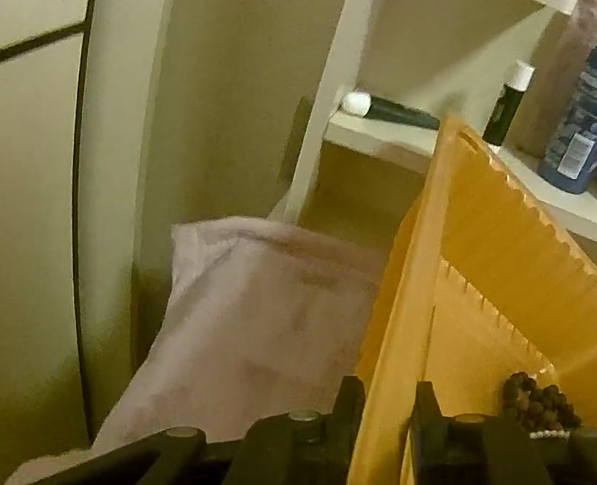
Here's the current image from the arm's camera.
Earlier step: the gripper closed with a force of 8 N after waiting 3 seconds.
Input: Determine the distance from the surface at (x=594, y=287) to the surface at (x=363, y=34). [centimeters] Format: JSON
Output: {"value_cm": 22.7}
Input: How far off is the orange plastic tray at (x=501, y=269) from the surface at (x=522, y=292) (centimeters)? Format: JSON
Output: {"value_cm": 2.3}
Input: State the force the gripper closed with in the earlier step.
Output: The gripper closed with a force of 8 N.
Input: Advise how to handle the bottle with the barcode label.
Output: Grip its sides, keeping it upright.
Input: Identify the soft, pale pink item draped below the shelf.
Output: It is a piece of cloth that looks like a towel.
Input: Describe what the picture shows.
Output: A gripper holds the edge of a tilted yellow-orange plastic container with dark beads inside, in front of a pinkish cloth and a pale shelf with a few tubes and a bottle.
